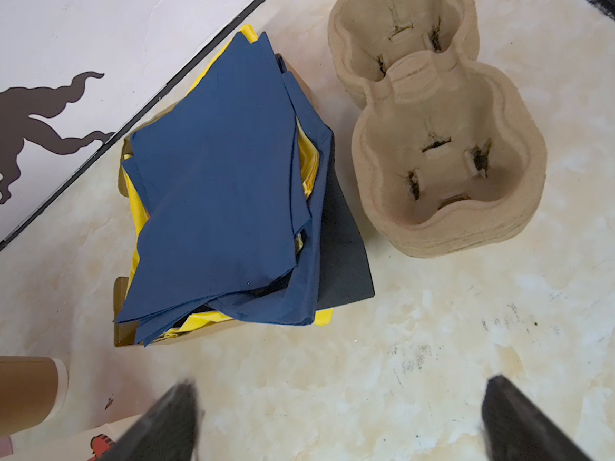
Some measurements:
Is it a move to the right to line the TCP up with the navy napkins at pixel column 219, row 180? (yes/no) No.
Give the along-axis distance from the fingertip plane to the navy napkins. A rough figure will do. Approximately 24 centimetres.
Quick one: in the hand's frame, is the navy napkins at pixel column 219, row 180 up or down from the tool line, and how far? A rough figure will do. Down: 5 centimetres.
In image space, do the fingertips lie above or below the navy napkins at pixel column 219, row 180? Below.
